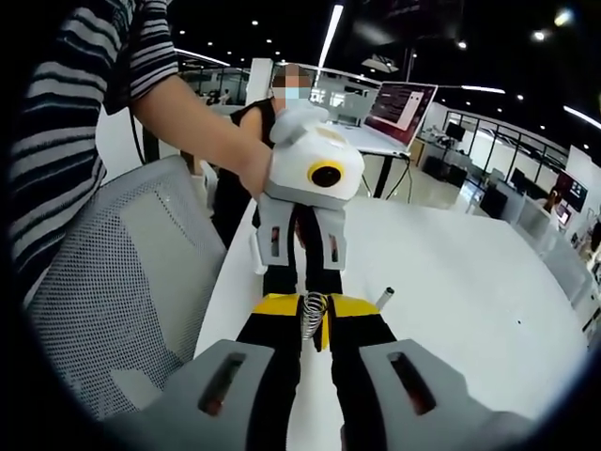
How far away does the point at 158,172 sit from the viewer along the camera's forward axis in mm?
197

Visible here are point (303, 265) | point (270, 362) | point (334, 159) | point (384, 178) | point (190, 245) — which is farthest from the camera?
point (384, 178)

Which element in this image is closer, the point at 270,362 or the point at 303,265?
the point at 270,362

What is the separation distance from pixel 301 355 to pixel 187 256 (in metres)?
0.195

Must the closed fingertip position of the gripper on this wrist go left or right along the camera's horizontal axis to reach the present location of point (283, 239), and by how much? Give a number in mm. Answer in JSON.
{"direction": "left", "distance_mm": 25}

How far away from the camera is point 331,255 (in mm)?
168

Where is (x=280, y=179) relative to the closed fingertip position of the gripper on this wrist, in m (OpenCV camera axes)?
(-0.026, -0.090, 0.028)

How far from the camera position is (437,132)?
399.5 centimetres

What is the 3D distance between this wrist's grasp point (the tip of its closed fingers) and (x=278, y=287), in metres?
0.032

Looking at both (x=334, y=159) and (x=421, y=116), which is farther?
(x=421, y=116)

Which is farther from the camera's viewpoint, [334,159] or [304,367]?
[304,367]

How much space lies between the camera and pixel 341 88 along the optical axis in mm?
4441

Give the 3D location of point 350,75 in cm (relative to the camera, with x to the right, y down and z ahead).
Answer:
(110.2, -365.4, 418.9)

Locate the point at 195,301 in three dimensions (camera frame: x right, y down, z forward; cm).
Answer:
(-15.3, 11.6, 22.1)

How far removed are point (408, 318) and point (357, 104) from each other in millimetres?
5319

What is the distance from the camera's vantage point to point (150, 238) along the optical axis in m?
0.176

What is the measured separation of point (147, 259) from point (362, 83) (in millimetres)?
5754

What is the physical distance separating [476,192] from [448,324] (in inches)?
197.31

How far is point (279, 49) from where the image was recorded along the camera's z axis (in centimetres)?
374.5

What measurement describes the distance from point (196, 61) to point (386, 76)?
513.4 cm

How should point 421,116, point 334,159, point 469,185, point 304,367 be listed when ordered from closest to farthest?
point 334,159, point 304,367, point 421,116, point 469,185

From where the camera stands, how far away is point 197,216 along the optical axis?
10.45 inches

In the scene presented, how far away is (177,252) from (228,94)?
17.494 feet

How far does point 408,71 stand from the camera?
627mm

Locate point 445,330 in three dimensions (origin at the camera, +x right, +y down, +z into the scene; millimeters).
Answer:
(225, 188, 228)

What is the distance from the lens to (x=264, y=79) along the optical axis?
386.9 centimetres

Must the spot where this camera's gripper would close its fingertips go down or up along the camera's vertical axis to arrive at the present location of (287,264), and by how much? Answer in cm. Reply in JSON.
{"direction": "up", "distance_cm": 2.4}
